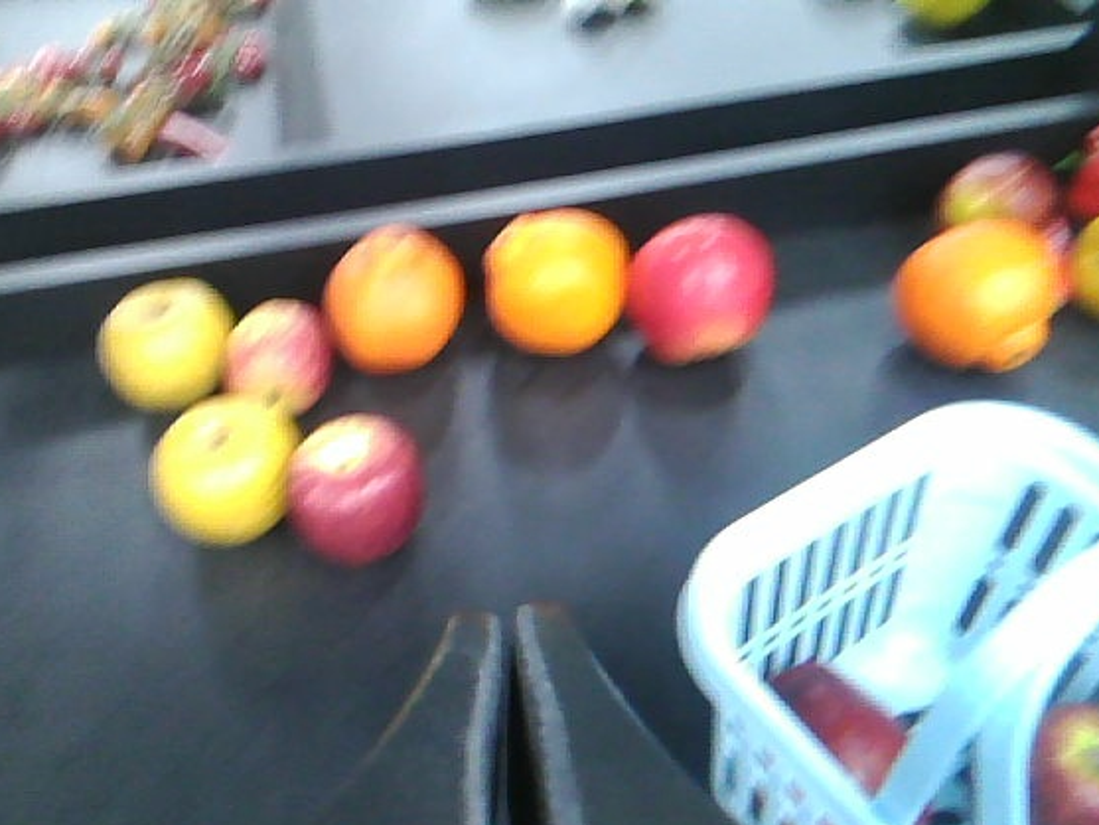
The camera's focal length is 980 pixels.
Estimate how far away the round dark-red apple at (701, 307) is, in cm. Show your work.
True size ≈ 9.5 cm
Opposite edges: (701, 214), (701, 360)
Apparent size = 360 − 214 = 146 px
Distance = focal length × true size ÷ apparent size = 980 × 9.5 ÷ 146 = 63.8 cm
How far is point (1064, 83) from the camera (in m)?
0.832
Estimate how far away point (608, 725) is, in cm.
8.9
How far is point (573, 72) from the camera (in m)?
0.983
